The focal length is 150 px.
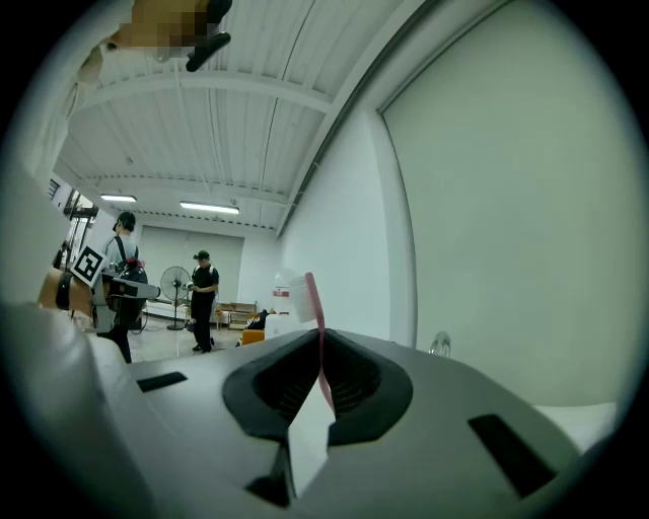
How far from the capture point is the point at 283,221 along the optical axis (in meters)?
3.369

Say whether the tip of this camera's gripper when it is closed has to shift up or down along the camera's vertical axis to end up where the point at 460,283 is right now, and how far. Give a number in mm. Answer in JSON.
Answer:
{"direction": "down", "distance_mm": 43}

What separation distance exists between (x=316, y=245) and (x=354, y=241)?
2.171ft

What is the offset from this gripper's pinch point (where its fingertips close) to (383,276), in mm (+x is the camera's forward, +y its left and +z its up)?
(542, -268, -27)

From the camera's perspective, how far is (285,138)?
156.3 cm

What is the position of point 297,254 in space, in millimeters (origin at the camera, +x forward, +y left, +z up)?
(2198, 392, 46)

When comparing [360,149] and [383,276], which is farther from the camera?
[360,149]

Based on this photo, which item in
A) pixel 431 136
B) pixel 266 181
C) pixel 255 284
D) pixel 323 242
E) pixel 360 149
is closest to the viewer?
pixel 431 136

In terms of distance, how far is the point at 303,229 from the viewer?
2077mm

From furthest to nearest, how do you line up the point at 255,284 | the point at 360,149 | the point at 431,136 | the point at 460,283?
the point at 255,284
the point at 360,149
the point at 431,136
the point at 460,283

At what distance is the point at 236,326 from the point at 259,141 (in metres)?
3.899

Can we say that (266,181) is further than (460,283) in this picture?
Yes

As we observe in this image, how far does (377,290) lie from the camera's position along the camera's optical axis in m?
0.672

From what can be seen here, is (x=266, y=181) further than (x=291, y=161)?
Yes

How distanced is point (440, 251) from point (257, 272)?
4.139 metres

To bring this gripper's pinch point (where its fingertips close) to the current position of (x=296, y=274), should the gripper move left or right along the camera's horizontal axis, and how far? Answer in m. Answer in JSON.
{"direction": "left", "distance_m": 0.303}

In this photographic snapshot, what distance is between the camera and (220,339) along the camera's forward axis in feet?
8.661

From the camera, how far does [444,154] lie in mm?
527

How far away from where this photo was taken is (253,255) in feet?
13.144

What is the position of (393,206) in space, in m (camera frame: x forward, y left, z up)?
(0.724, -0.354, 0.265)

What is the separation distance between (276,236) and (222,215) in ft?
5.180

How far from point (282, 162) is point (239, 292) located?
10.890ft

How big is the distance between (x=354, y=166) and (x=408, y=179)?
0.415m

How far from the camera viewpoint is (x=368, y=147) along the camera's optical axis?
848 millimetres

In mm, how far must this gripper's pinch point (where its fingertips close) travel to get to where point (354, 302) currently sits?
760

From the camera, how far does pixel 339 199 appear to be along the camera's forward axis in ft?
3.813

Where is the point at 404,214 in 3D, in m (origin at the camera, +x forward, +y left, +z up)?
(0.747, -0.422, 0.233)
